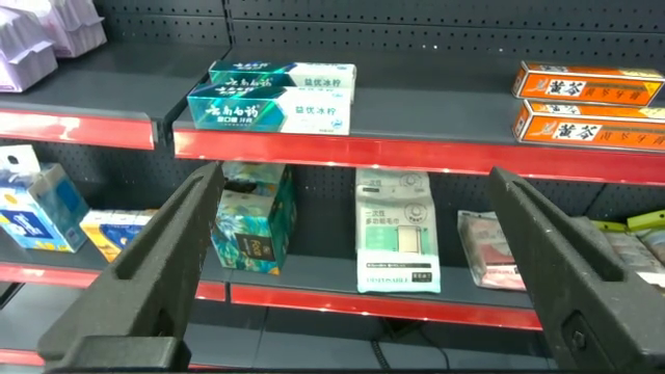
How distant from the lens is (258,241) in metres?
0.66

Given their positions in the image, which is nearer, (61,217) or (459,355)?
(61,217)

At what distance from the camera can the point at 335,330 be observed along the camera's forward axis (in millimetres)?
1015

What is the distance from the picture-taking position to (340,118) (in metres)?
0.43

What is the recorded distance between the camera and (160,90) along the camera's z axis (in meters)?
0.51

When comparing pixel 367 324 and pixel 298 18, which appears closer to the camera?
pixel 298 18

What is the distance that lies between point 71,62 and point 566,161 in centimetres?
78.2

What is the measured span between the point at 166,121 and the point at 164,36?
12.24 inches

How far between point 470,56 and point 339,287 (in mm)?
525

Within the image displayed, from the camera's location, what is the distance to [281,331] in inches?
39.36

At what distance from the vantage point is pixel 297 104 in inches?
16.57

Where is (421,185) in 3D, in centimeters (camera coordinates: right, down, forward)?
(20.4, -2.0, 78.8)

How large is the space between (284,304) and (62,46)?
61.0cm

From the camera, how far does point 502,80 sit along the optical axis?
0.57 metres

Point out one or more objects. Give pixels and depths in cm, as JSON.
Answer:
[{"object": "green toothpaste boxes", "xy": [272, 98], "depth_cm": 42.1}, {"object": "shelf", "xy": [436, 88], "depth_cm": 54.4}]

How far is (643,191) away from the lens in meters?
0.83

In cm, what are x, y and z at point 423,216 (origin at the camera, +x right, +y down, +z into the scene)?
(19.7, 4.9, 74.6)

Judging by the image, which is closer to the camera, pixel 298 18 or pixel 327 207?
pixel 298 18
